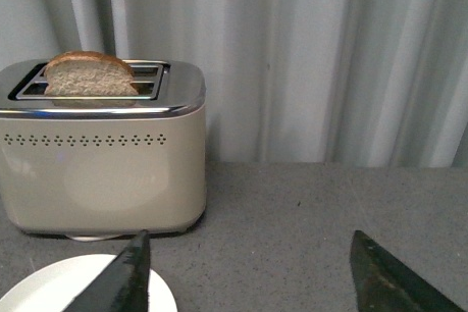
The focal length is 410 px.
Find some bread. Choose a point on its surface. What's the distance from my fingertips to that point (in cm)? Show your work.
Where the fingertips would meet: pixel (241, 241), depth ≈ 10.0 cm
Bread: pixel (76, 73), depth ≈ 42.3 cm
Ahead = object depth - fingertip depth = 42.3 - 10.0 = 32.3 cm
Right of the fingertips ≈ -14.6 cm
Down from the fingertips ≈ -10.2 cm
Distance = sqrt(ahead^2 + right^2 + down^2) = sqrt(32.3^2 + (-14.6)^2 + (-10.2)^2) = 36.9 cm
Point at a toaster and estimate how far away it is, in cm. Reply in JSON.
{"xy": [88, 165], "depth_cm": 44.1}
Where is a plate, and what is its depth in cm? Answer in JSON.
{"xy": [33, 303], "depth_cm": 41.9}
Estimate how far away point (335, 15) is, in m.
0.546
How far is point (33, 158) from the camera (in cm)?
43.6
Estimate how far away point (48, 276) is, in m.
0.439
